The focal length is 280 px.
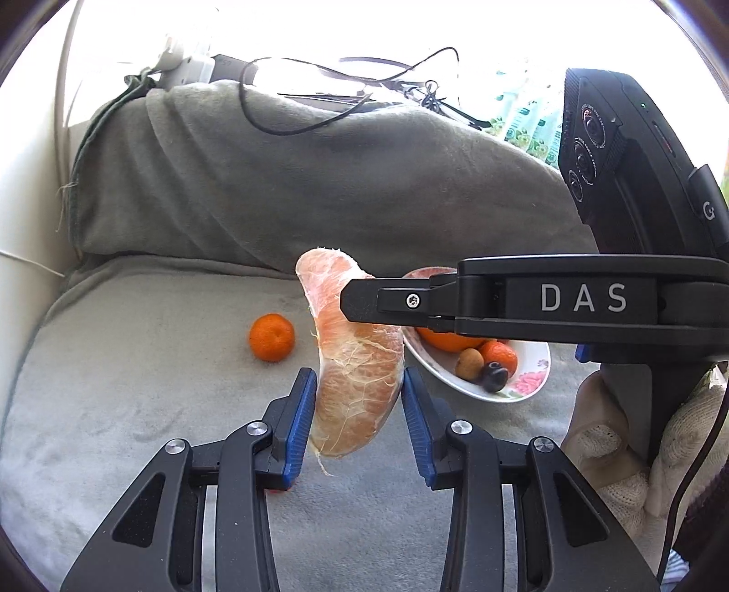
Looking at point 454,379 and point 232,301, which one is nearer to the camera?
point 454,379

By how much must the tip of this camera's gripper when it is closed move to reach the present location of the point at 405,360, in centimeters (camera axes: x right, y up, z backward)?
(4.2, -1.7, -11.5)

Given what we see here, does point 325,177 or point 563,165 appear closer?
point 563,165

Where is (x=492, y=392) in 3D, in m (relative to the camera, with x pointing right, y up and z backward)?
(0.109, -0.073, -0.201)

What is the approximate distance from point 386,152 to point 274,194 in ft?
0.346

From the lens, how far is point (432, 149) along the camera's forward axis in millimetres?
223

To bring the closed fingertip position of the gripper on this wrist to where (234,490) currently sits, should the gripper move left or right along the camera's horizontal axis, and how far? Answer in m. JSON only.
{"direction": "left", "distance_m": 0.029}

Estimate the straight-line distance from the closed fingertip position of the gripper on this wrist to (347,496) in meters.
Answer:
0.088

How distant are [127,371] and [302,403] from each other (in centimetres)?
18.4

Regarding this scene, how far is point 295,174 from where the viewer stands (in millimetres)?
216

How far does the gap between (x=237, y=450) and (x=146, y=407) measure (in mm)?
153

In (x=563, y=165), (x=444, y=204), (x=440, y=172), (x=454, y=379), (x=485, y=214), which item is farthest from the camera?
(x=485, y=214)

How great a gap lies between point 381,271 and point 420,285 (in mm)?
223

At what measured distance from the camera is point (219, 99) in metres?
0.162

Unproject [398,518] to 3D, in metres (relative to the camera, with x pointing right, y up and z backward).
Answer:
(0.025, -0.136, -0.137)

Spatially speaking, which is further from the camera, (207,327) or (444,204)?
(444,204)

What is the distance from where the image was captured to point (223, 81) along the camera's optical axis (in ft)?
0.540

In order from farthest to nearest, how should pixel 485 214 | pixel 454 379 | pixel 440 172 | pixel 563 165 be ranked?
pixel 485 214, pixel 440 172, pixel 454 379, pixel 563 165

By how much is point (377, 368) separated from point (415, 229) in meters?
0.203

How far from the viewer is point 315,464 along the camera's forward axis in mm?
159

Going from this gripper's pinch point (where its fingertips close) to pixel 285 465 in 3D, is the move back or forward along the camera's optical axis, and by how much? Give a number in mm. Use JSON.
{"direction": "back", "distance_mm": 64}

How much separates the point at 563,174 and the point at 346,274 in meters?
0.140

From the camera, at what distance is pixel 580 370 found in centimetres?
27.1

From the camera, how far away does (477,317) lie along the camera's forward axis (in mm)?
69

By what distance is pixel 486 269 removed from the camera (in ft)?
0.213

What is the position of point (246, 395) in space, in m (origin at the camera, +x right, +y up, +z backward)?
(-0.083, -0.068, -0.186)

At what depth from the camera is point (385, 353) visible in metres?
0.117
